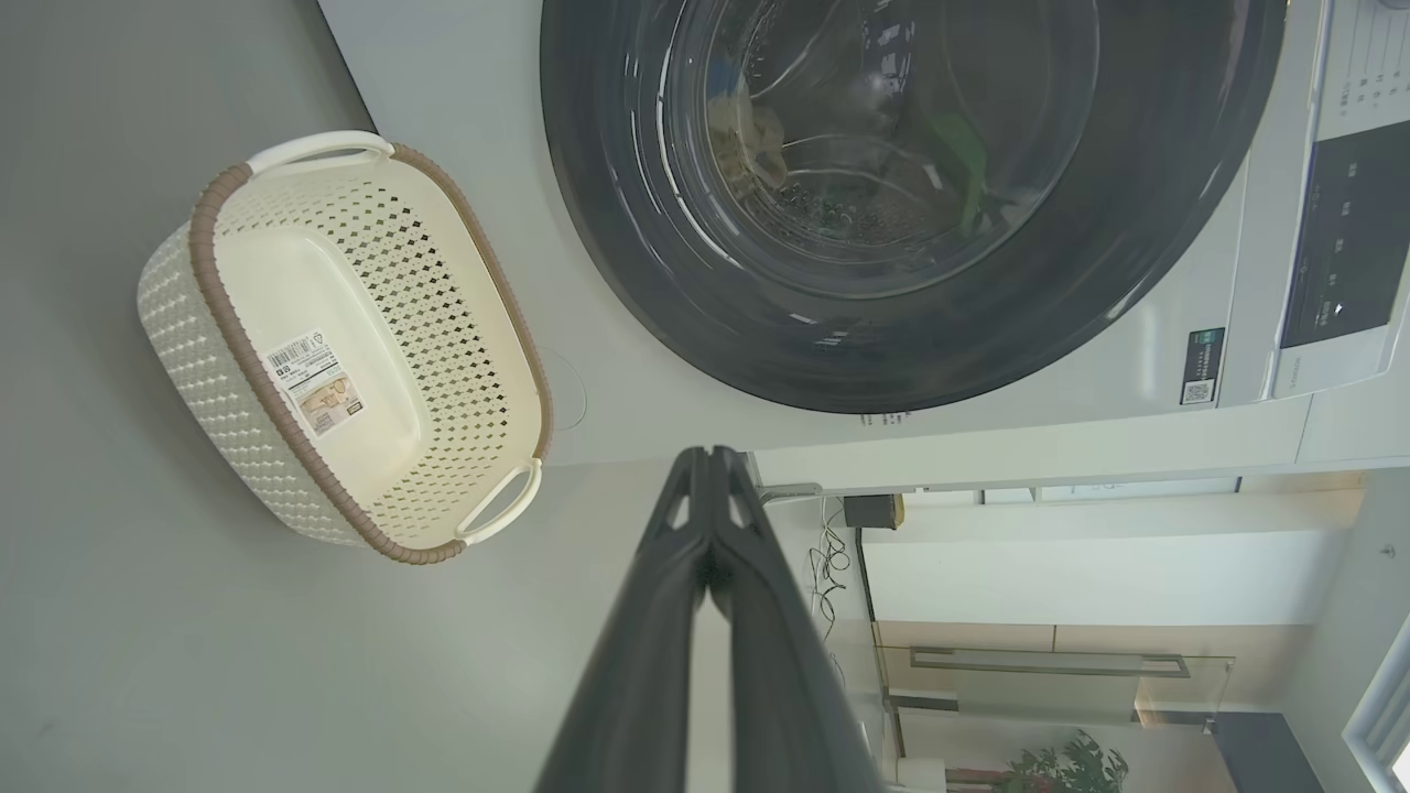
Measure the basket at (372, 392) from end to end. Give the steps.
True size ≈ 28.0 cm
Endpoints: (249, 160), (458, 552)
Size in pixels = √((458 − 249)² + (552 − 160)²) = 444 px
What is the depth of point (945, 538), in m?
3.52
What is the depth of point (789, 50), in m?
0.40
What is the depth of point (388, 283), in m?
0.48
